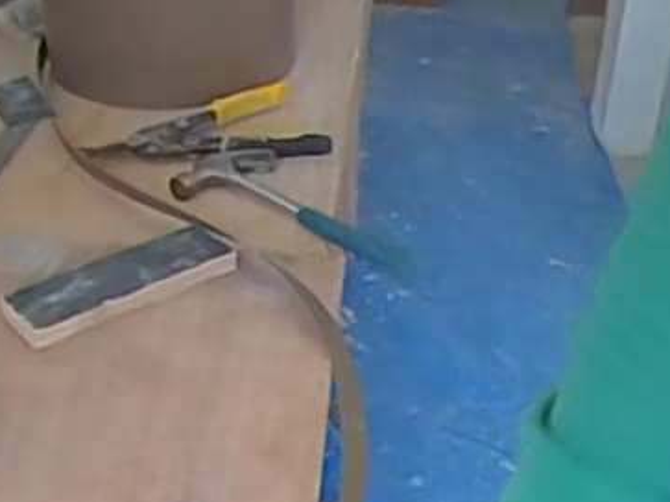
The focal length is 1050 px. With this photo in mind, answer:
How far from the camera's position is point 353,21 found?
55.16 inches

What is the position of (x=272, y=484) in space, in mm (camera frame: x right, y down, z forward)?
(-39, 148, 664)

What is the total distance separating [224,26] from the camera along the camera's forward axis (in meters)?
1.351

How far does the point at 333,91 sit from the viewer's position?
3.822ft

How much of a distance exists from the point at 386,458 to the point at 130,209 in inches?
29.26

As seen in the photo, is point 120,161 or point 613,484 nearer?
point 613,484

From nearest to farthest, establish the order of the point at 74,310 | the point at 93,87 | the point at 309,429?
the point at 309,429 < the point at 74,310 < the point at 93,87

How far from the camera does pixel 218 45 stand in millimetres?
1388

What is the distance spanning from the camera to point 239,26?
53.74 inches

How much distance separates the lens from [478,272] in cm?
200.7

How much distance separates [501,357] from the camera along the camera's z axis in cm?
179.5

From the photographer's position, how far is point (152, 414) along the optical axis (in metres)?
0.729

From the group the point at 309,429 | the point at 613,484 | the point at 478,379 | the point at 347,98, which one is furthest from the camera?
the point at 478,379

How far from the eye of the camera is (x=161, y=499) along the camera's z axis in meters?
0.654

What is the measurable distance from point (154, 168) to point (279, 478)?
44.0 centimetres

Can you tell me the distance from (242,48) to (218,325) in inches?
27.44

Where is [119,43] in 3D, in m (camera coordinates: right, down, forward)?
(-0.262, -0.253, 1.297)

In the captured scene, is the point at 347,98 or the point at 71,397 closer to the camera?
the point at 71,397

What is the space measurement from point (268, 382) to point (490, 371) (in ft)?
3.459

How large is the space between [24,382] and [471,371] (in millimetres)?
1102

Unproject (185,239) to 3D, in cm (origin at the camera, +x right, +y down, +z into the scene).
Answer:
(-12.3, -1.0, 87.6)

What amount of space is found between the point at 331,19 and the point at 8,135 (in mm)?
470
